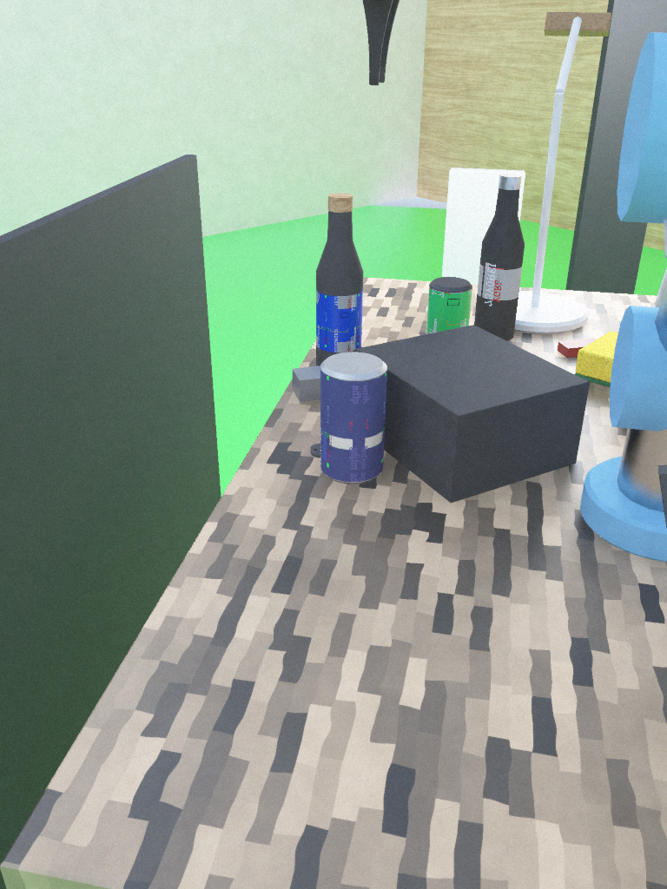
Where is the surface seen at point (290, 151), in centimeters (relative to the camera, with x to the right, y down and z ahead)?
(-25.7, -175.5, 479.3)

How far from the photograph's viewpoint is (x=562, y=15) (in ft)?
3.792

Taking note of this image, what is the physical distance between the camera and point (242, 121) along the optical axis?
450.6cm

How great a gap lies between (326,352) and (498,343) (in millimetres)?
234

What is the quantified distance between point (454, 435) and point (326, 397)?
13.0 centimetres

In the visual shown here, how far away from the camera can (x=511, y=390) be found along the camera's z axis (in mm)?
795

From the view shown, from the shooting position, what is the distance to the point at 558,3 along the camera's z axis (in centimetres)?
441.4

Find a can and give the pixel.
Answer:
[353, 417]

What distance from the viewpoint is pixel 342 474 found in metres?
0.813

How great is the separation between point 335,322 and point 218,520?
355 millimetres

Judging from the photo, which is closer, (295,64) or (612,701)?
(612,701)

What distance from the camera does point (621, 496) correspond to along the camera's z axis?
0.739 m

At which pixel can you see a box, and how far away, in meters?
(478, 411), 0.754 meters

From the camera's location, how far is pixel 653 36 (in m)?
0.453

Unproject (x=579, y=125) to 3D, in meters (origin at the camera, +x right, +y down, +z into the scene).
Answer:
(1.398, -1.813, 4.545)

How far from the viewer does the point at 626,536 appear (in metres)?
0.711

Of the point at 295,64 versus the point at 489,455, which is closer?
the point at 489,455

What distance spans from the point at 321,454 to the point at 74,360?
1.402 feet

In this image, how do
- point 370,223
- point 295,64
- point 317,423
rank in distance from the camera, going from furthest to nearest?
point 370,223 > point 295,64 > point 317,423
